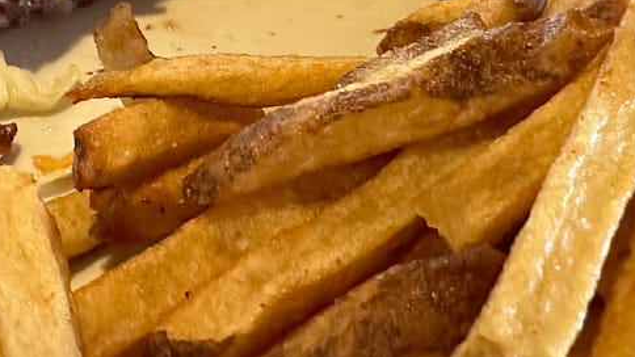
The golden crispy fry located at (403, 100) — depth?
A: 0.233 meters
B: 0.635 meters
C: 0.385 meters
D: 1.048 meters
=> A
